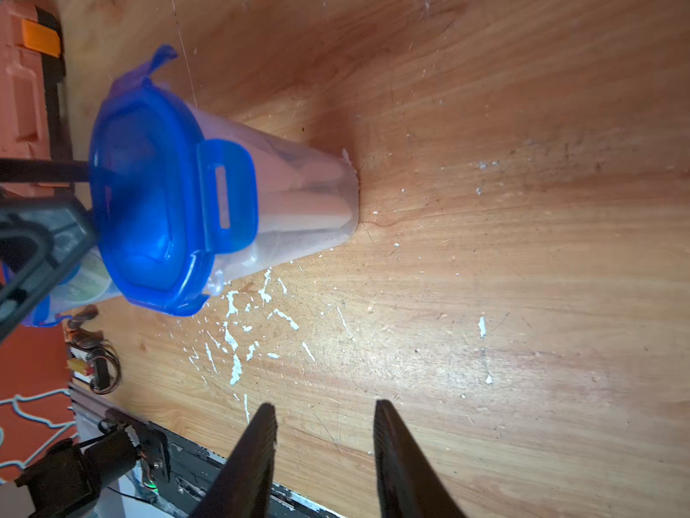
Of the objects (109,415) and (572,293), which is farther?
(109,415)

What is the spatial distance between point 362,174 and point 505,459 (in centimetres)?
20.6

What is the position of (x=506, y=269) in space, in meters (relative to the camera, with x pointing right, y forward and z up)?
(0.098, 0.185, -0.006)

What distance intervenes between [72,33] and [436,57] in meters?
0.551

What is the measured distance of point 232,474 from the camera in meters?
0.066

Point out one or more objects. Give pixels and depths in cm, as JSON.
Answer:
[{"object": "round green-topped tin", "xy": [89, 280], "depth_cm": 22.4}]

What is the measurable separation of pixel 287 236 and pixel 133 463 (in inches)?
20.75

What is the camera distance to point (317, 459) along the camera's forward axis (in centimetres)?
28.3

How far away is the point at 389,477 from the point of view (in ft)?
0.268

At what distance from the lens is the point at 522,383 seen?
190 mm

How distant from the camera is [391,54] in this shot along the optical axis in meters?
0.198

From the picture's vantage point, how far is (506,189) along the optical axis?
17.8cm

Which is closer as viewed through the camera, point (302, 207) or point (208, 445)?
point (302, 207)

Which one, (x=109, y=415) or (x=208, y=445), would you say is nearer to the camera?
(x=208, y=445)

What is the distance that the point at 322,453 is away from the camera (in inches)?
10.99

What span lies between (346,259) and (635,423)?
18.8 centimetres

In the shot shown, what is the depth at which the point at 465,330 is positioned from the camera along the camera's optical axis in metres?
0.201

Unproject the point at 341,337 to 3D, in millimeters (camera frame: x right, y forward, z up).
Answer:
(-4, 250, -62)
